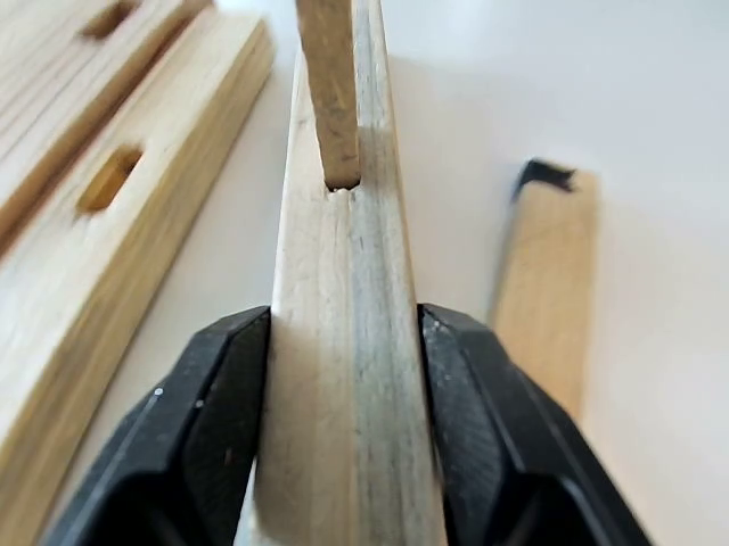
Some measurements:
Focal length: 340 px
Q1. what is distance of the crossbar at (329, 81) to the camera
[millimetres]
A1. Around 82 mm.

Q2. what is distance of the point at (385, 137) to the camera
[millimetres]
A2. Around 120 mm.

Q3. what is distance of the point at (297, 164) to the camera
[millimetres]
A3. Around 118 mm.

